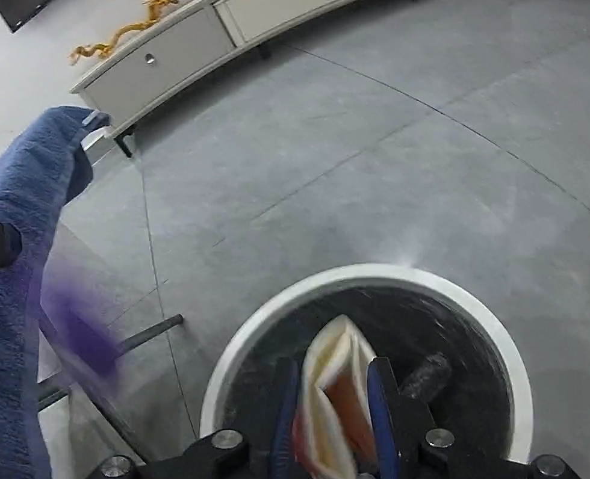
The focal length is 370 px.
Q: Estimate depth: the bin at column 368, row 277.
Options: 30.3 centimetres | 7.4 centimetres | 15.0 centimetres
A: 30.3 centimetres
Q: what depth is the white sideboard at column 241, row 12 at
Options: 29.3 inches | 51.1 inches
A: 51.1 inches
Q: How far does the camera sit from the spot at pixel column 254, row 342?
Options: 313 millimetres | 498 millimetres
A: 313 millimetres
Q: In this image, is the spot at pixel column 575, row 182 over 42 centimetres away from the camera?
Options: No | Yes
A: Yes
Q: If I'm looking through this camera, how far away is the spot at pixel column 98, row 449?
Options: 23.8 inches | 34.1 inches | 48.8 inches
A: 23.8 inches
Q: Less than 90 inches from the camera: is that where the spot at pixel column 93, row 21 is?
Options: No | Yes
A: Yes
